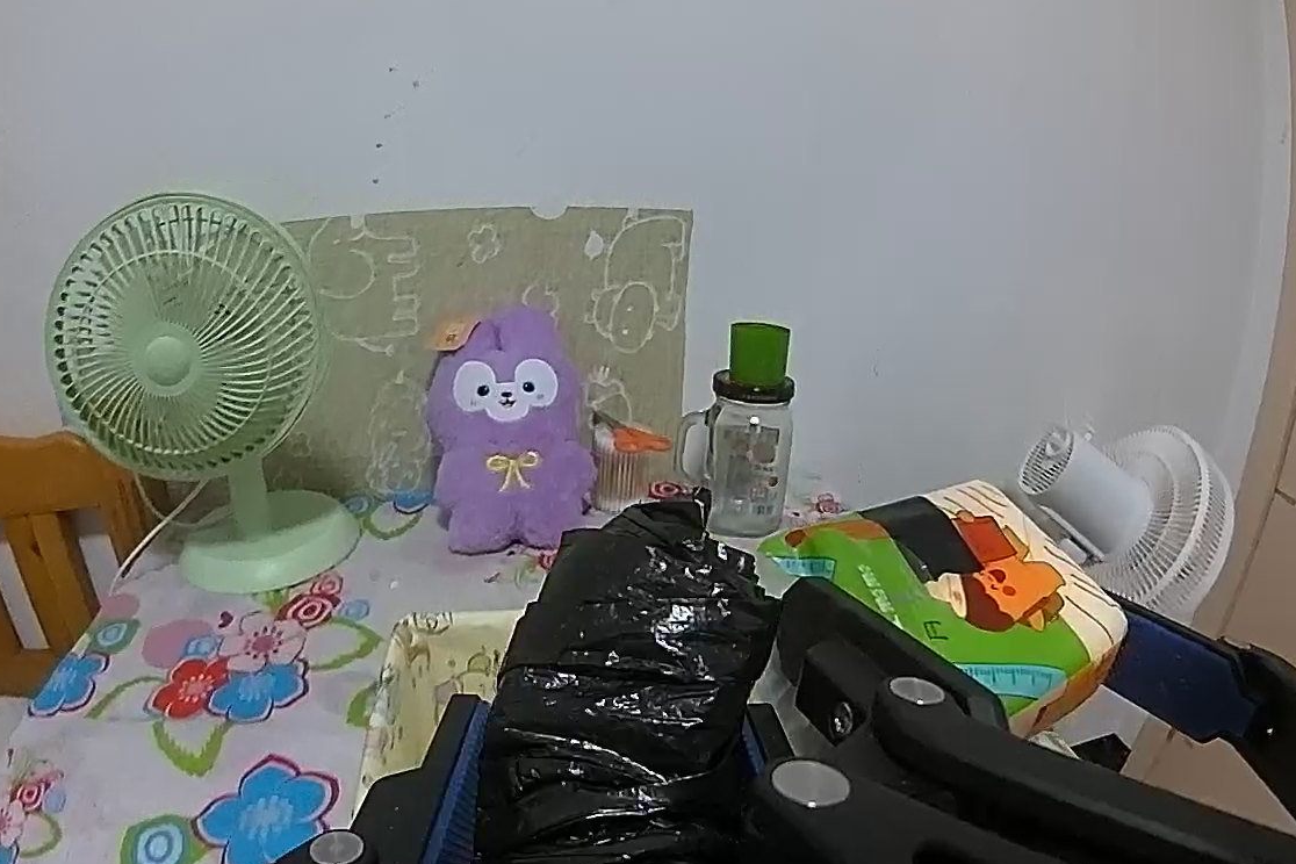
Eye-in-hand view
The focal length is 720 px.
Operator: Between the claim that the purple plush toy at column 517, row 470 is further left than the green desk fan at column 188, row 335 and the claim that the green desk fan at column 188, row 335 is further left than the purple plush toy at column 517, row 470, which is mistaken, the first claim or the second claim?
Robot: the first claim
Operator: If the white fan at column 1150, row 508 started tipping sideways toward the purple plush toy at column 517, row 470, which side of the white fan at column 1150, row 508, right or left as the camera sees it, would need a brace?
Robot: left
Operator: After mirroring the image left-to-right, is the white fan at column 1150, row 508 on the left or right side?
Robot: left
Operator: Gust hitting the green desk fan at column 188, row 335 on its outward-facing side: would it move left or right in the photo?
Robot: right
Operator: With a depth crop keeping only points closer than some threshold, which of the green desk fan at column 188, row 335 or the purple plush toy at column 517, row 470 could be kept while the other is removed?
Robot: the green desk fan
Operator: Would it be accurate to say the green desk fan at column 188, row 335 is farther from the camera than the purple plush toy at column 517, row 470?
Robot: no
